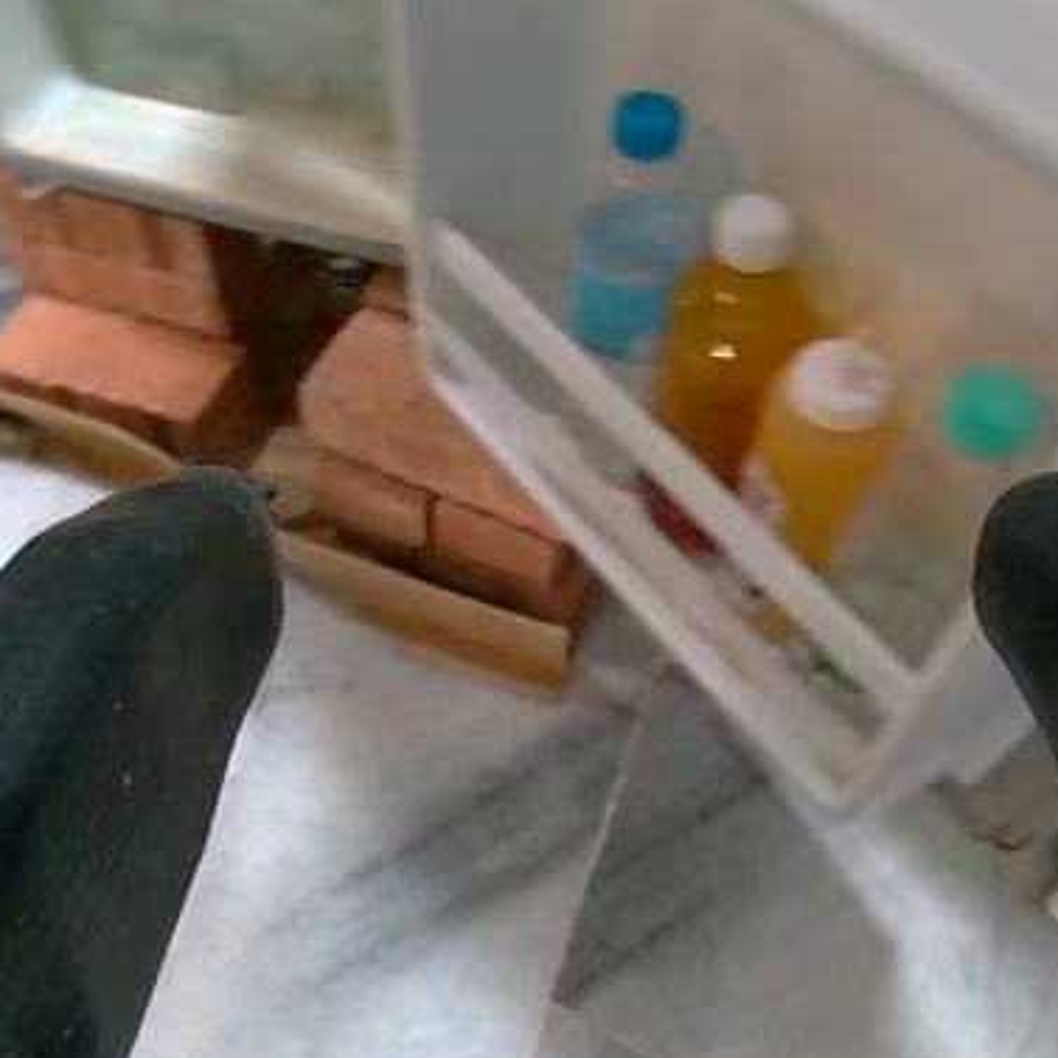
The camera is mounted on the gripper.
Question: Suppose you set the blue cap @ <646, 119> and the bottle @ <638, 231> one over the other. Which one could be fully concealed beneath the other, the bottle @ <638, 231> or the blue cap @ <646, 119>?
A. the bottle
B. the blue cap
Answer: B.

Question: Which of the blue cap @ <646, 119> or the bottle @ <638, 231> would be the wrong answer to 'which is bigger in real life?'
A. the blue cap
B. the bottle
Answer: A.

